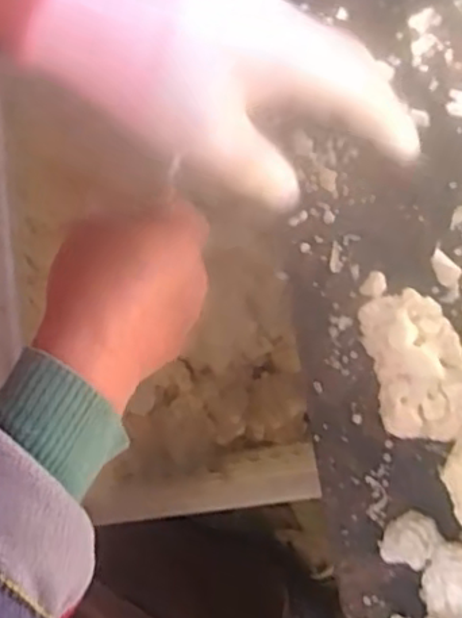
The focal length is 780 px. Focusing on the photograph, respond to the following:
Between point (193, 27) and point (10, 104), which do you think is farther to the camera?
point (10, 104)

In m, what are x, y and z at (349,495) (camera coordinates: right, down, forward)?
(0.063, 0.100, 0.442)

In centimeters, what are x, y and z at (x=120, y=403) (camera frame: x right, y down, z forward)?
(-4.7, 4.0, 33.5)

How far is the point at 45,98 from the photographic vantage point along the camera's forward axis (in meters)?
0.609

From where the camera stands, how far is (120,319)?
338 millimetres

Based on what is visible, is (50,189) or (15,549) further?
(50,189)

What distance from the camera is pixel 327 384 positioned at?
1.463ft

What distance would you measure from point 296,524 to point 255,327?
20.0 cm

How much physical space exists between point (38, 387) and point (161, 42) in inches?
5.75

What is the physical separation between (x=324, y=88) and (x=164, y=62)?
0.065 meters

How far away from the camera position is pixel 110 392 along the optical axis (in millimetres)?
330

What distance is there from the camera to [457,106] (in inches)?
18.01

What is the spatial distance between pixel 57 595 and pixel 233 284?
38.5 cm

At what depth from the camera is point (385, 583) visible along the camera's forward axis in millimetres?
438

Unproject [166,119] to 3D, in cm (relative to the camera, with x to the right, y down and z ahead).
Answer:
(-2.6, -7.7, 31.1)

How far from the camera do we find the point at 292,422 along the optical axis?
2.358ft

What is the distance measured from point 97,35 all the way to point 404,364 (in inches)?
8.64

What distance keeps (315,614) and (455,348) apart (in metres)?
0.431

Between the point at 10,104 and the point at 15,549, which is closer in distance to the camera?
the point at 15,549

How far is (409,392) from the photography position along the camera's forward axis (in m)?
0.406

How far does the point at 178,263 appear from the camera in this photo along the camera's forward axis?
14.60 inches
